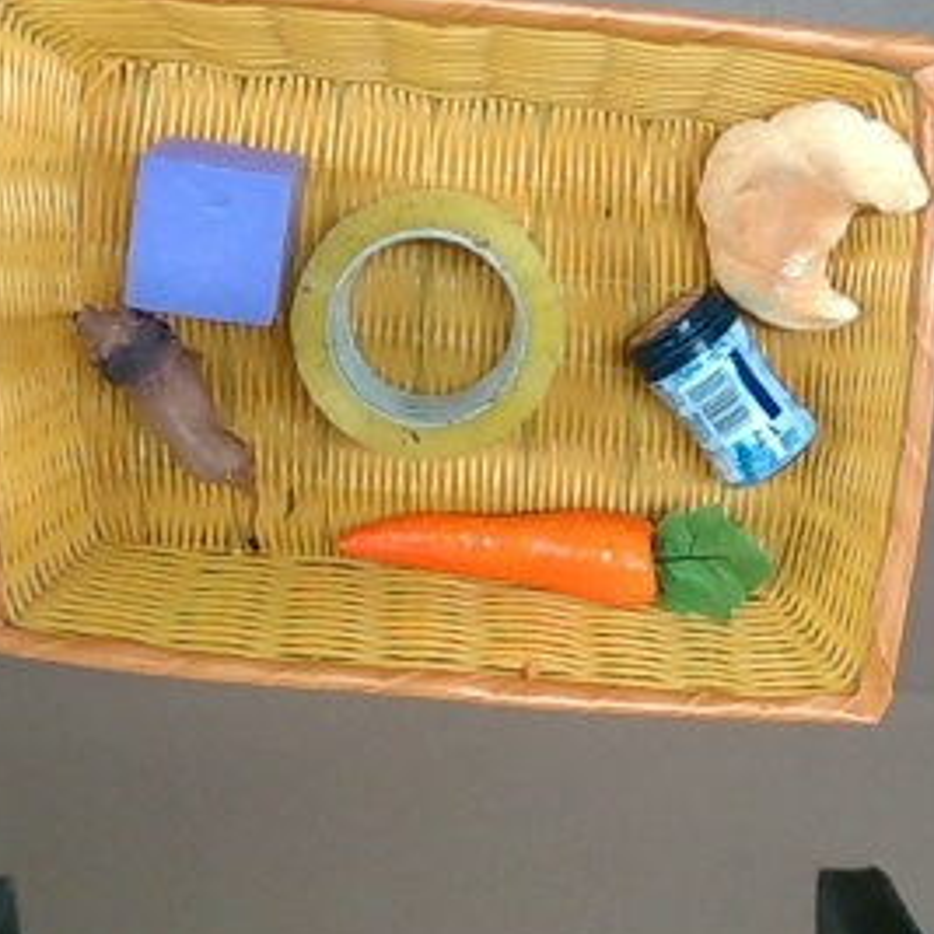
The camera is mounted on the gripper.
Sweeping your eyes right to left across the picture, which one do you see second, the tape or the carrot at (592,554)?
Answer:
the tape
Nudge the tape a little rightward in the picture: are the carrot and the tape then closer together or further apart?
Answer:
closer together
